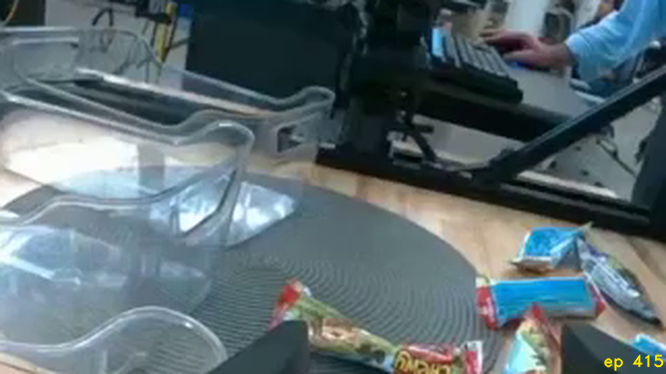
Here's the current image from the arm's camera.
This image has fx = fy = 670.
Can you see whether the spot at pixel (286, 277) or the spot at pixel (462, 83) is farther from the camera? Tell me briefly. The spot at pixel (462, 83).
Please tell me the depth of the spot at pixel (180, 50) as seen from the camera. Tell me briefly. It's roughly 81.9 centimeters from the lens.
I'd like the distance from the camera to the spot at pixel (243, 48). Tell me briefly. Estimated at 79.1 centimeters.
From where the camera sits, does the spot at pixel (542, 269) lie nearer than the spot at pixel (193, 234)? No.
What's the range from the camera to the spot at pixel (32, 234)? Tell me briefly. 37.8 centimeters or so.
